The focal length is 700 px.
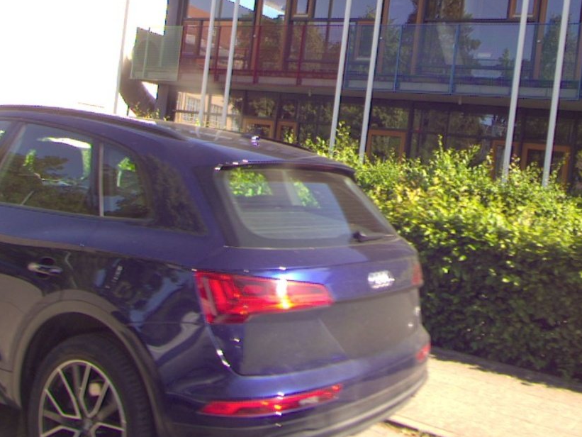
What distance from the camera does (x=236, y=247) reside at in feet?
9.08

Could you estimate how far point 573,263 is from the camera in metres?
5.67

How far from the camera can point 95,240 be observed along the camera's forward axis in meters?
3.06

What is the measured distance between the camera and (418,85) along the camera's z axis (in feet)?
46.3

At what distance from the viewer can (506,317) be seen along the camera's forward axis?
591 cm

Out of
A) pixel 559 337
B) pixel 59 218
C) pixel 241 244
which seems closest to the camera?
pixel 241 244

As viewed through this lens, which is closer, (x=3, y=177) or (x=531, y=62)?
(x=3, y=177)

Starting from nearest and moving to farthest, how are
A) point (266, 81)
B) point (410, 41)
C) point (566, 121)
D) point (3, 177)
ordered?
point (3, 177) < point (410, 41) < point (566, 121) < point (266, 81)

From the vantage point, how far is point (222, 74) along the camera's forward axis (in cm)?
1739

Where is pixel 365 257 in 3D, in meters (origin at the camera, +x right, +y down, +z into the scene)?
(0.34, 0.17, 3.13)

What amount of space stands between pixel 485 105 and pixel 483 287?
9691 millimetres

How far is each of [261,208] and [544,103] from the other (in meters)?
11.7

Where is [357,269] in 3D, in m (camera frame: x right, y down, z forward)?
(0.29, 0.21, 3.03)

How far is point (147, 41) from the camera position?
18.9 metres

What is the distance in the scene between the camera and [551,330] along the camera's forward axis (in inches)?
239

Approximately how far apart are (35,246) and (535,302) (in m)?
4.11

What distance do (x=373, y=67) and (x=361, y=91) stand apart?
1.60 metres

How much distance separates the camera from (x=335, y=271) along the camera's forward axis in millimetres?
2891

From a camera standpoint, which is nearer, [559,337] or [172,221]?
[172,221]

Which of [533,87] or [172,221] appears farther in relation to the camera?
[533,87]

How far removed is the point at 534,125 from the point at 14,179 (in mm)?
14545

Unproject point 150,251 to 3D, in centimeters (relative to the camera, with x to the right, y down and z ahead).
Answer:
(-57, 13, 294)

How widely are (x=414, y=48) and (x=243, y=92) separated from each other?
5.93 meters
